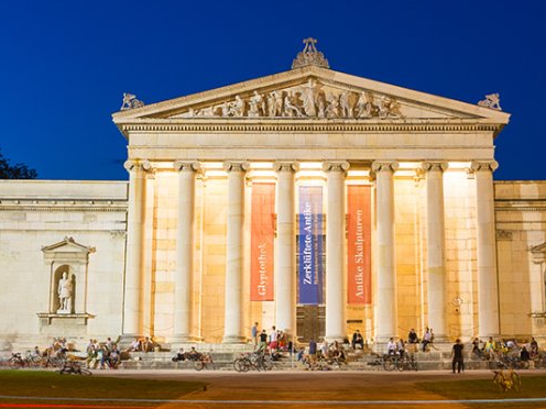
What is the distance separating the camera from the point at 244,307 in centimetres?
5144

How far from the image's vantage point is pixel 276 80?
53583 mm

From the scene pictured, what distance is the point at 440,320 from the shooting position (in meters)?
50.8

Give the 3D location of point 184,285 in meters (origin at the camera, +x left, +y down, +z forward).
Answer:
(5.12, 4.69, 51.54)

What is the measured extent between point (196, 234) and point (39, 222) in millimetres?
10636

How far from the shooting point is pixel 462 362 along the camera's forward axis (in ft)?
143

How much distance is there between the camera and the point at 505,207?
57073 millimetres

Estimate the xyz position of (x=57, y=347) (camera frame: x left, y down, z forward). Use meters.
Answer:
(12.86, 8.59, 53.44)

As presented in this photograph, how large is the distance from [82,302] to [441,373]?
24980mm

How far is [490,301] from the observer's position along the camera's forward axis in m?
51.2

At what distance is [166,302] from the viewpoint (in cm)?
5333

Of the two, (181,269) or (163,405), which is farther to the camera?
(181,269)

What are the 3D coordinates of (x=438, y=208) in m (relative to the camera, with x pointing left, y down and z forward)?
(-9.80, 0.23, 52.11)

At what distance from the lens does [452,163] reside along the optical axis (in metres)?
53.5

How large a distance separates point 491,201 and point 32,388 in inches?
1249

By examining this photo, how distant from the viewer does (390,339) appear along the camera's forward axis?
164 feet

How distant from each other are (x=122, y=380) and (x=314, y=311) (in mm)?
22175

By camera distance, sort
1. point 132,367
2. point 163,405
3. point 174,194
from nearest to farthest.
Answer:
1. point 163,405
2. point 132,367
3. point 174,194

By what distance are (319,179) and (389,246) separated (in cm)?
674

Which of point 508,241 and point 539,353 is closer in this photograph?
point 539,353

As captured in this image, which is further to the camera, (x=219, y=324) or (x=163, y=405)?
(x=219, y=324)

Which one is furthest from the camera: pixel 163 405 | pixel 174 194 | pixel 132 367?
pixel 174 194

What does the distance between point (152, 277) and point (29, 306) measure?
365 inches
